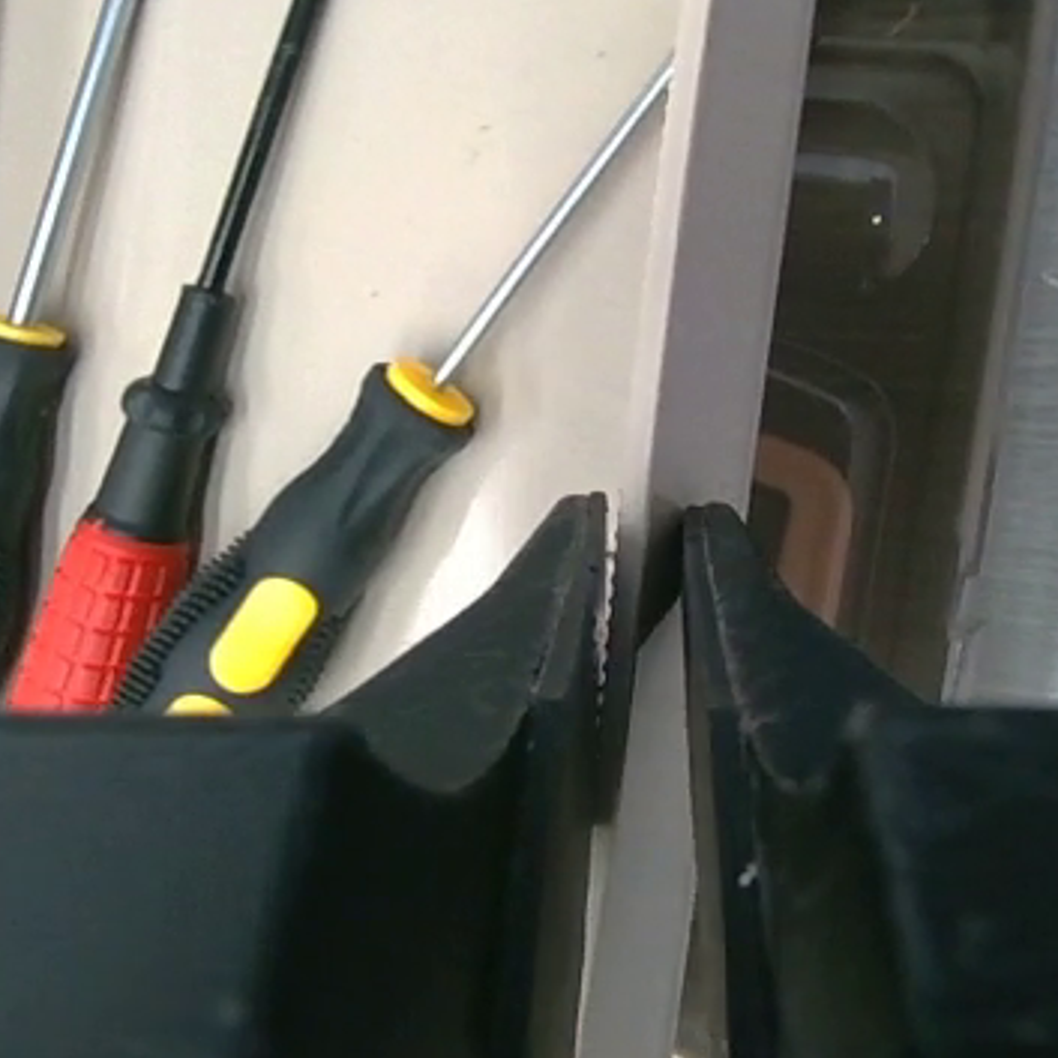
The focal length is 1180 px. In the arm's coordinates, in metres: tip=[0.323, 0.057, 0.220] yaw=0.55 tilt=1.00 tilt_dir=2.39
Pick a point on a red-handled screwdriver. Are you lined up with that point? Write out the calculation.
Red-handled screwdriver: at (127, 561)
Going straight down, the gripper lands at: (937, 491)
Error right in the picture ≈ -0.107 m
Error up in the picture ≈ -0.010 m
Picture right, in the arm's axes = (cos(yaw), sin(yaw)) = (cos(0.55), sin(0.55)) = (0.853, 0.523)
Picture up, in the arm's axes = (-sin(yaw), cos(yaw)) = (-0.523, 0.853)
Move = error right × picture right + error up × picture up = -0.107 × (0.853, 0.523) + (-0.010) × (-0.523, 0.853) = (-0.086, -0.064) m
Target = tip + move = (0.323, 0.057) + (-0.086, -0.064) = (0.237, -0.007) m
Length of the move = √((-0.086)² + (-0.064)²) = 0.107 m
Lined up (within 0.02 m)? 0.107 ≥ 0.02, so no
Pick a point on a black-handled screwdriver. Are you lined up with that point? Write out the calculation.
Black-handled screwdriver: at (247, 636)
Going straight down, the gripper lands at: (937, 491)
Error right in the picture ≈ -0.081 m
Error up in the picture ≈ -0.021 m
Picture right, in the arm's axes = (cos(yaw), sin(yaw)) = (cos(0.55), sin(0.55)) = (0.853, 0.523)
Picture up, in the arm's axes = (-sin(yaw), cos(yaw)) = (-0.523, 0.853)
Move = error right × picture right + error up × picture up = -0.081 × (0.853, 0.523) + (-0.021) × (-0.523, 0.853) = (-0.058, -0.060) m
Target = tip + move = (0.323, 0.057) + (-0.058, -0.060) = (0.265, -0.003) m
Length of the move = √((-0.058)² + (-0.060)²) = 0.083 m
Lined up (within 0.02 m)? 0.083 ≥ 0.02, so no
